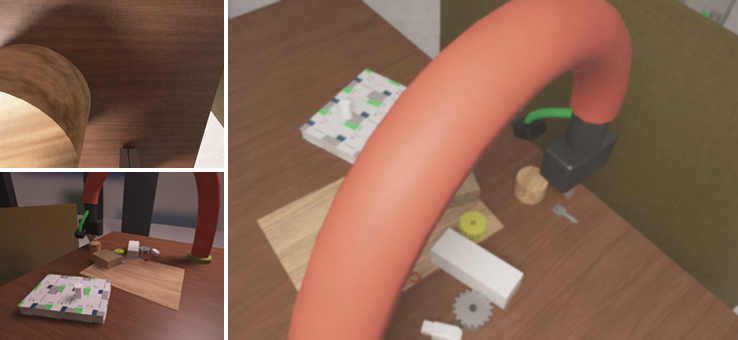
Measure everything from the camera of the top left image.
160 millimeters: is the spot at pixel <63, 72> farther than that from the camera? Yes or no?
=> No.
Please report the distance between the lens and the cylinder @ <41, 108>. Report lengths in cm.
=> 4.9 centimeters.
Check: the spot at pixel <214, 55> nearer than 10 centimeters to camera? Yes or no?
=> Yes.
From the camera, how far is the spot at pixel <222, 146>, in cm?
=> 97.6 centimeters.
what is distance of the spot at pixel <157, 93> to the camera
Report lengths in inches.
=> 3.4 inches.
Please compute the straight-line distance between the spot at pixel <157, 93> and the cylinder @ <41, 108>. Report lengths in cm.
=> 5.3 centimeters.
